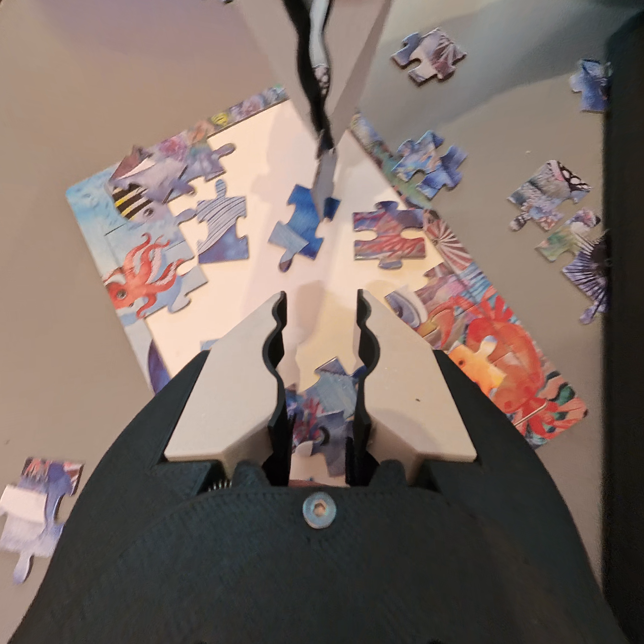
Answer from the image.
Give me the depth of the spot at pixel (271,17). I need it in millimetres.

About 103 mm.

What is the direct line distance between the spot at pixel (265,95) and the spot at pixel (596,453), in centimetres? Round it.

About 32 cm.

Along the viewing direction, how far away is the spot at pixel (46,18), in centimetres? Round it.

About 23 cm.

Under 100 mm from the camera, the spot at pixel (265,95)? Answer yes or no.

No.

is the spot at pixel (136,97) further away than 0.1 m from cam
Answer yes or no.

Yes.

